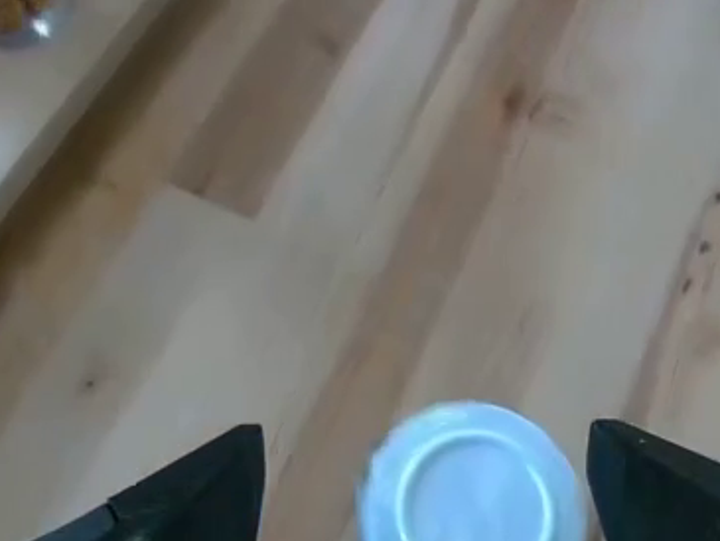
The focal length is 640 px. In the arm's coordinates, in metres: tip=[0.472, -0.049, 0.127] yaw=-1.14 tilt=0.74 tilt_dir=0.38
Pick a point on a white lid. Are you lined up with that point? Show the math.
White lid: at (472, 512)
Spot straight below the gripper: (407, 475)
Error right in the image ≈ 0.012 m
Error up in the image ≈ -0.007 m
Image right, in the arm's axes = (cos(yaw), sin(yaw)) = (cos(-1.14), sin(-1.14)) = (0.418, -0.909)
Image up, in the arm's axes = (-sin(yaw), cos(yaw)) = (0.909, 0.418)
Move = error right * image right + error up * image up = 0.012 * (0.418, -0.909) + (-0.007) * (0.909, 0.418) = (-0.001, -0.014) m
New position = tip + move = (0.472, -0.049) + (-0.001, -0.014) = (0.471, -0.063) m
Length of the move = sqrt((-0.001)^2 + (-0.014)^2) = 0.014 m
Lined up (within 0.02 m)? 0.014 < 0.02, so yes
